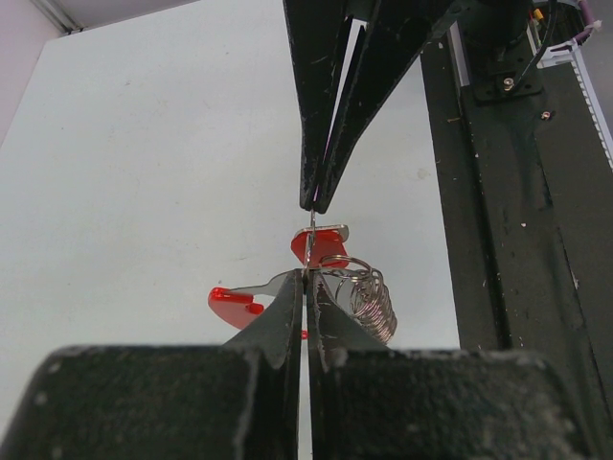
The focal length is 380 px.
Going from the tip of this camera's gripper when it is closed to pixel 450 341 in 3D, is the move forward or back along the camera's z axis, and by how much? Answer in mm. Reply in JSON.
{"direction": "forward", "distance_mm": 191}

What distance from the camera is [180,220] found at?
475 millimetres

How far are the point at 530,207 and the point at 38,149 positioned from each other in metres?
0.707

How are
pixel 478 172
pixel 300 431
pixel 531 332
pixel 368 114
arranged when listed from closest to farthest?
1. pixel 300 431
2. pixel 368 114
3. pixel 531 332
4. pixel 478 172

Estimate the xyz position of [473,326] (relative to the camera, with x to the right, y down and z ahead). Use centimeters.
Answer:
(15.1, 8.6, 34.3)

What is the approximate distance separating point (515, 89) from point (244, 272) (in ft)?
1.205

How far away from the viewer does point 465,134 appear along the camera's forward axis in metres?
0.429

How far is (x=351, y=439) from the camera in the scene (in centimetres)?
3.1

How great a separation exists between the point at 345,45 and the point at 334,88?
0.52 inches

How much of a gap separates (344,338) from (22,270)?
1.929ft

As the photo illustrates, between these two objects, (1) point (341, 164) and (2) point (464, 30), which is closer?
(1) point (341, 164)

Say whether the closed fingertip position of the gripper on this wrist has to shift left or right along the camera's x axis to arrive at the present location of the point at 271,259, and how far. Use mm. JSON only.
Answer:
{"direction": "left", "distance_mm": 41}

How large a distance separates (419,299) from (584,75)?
0.314 meters

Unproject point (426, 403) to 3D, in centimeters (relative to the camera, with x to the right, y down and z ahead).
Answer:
(1.0, 1.5, 3.2)

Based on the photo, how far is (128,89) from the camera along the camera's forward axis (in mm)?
605

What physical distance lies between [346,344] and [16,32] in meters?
0.890

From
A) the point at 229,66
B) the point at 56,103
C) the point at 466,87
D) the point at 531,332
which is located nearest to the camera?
the point at 531,332

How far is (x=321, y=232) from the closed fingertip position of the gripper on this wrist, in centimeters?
2.8

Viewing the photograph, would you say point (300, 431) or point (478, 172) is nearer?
point (300, 431)

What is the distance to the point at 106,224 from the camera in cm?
50.4

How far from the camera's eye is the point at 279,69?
53.8 centimetres

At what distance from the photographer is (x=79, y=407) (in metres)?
0.031

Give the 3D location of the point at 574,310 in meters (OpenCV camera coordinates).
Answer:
(0.229, 0.068, 0.321)

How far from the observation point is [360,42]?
0.360 ft

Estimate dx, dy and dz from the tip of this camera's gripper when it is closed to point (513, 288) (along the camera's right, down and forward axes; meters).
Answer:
(0.190, 0.034, 0.193)

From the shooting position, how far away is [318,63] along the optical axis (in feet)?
0.377

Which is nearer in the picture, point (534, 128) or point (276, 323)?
point (276, 323)
